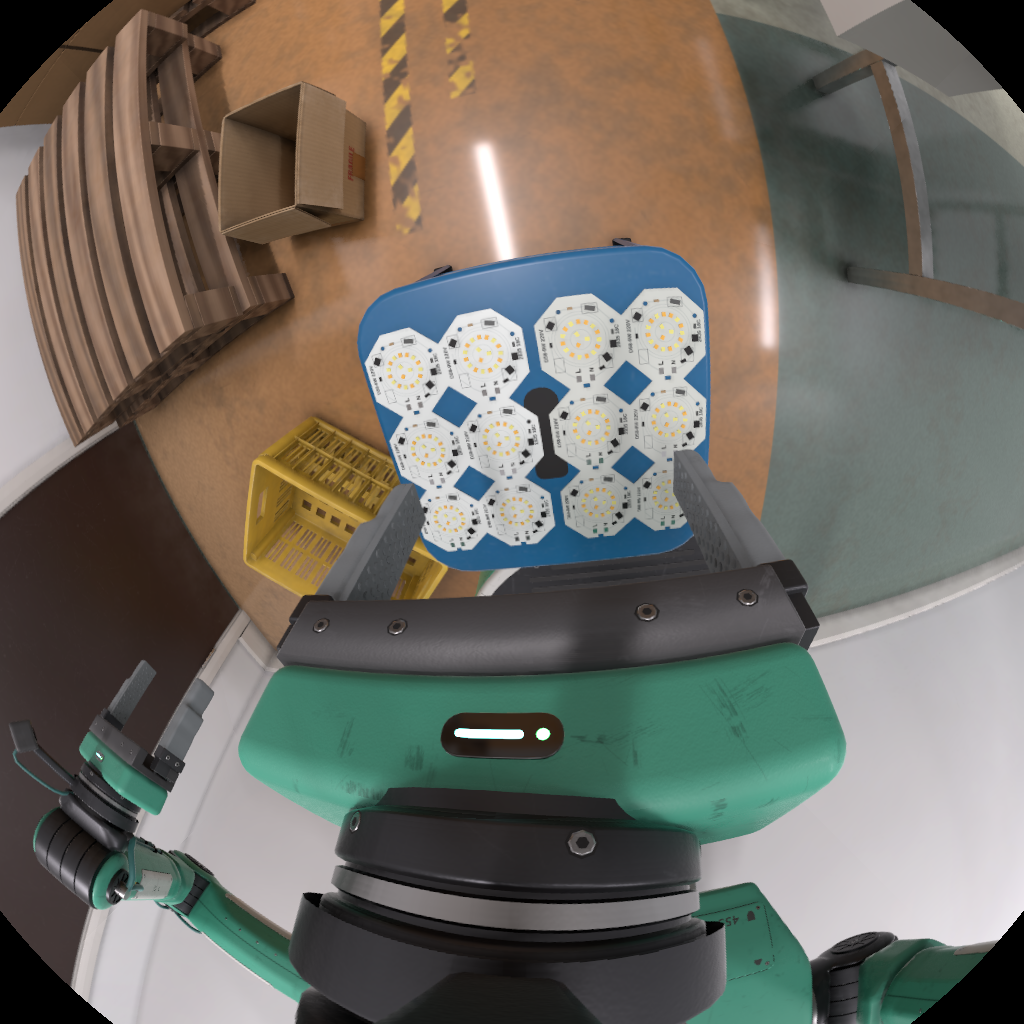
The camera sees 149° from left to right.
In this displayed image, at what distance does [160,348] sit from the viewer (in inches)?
15.46

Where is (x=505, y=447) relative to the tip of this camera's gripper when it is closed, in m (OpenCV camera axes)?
(-0.018, -0.035, 0.113)

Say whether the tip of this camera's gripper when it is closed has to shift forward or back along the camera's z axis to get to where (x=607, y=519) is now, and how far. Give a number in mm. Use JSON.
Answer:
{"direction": "forward", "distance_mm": 140}

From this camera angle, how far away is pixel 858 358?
0.556m

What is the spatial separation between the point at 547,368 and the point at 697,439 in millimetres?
120

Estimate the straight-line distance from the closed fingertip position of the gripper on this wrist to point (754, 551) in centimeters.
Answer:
9.2

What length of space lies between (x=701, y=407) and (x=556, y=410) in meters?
0.103

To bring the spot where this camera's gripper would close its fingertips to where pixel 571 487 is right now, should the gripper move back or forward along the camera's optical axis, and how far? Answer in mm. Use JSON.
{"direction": "forward", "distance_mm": 127}

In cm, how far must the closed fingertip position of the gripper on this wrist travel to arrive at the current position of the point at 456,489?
14.8

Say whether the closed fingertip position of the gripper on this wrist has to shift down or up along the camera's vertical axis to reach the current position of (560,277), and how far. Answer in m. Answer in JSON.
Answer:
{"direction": "up", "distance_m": 0.134}

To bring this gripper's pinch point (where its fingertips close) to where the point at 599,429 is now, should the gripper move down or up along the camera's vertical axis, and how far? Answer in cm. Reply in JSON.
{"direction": "up", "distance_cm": 4.6}

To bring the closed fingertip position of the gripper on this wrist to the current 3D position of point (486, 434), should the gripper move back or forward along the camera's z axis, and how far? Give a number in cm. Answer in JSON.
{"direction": "forward", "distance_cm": 10.9}

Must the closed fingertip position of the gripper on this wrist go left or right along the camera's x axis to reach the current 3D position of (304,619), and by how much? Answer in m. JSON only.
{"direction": "left", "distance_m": 0.064}

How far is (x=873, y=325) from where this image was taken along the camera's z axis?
50.8 cm

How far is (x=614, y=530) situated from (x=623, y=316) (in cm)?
16.5

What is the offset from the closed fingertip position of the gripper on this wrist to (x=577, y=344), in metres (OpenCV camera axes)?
(0.029, -0.096, 0.068)

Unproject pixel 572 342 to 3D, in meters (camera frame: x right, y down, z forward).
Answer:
(0.039, -0.108, 0.232)

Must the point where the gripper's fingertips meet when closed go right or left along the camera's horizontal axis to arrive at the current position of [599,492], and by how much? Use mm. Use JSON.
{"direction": "right", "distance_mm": 53}

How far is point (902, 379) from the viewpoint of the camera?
0.550m

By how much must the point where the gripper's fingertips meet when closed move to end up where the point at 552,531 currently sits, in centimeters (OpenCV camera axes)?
(2.0, 2.7, 15.2)
